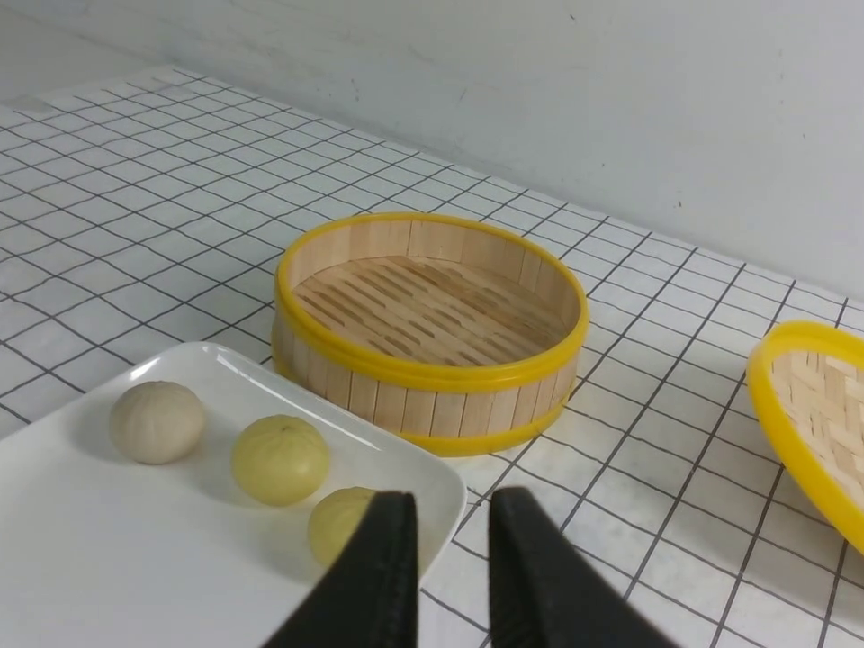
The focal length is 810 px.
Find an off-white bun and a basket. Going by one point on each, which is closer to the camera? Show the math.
Off-white bun: pixel (159, 412), depth ≈ 47.1 cm
Basket: pixel (431, 322), depth ≈ 59.2 cm
Compare the depths: 47.1 < 59.2
Closer: off-white bun
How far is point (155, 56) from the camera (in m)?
1.154
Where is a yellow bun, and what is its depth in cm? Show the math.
Location: (339, 511)
Edges: (313, 552), (355, 487)
Size in the image = √((355 − 313)² + (552 − 487)²) = 77 px
Actual size ≈ 3.9 cm
Depth = focal length × actual size ÷ size in the image = 810 × 3.9 ÷ 77 = 41.0 cm
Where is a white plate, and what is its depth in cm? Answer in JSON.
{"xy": [59, 545], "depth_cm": 43.0}
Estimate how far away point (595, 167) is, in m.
0.845
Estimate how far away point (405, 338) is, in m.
0.574
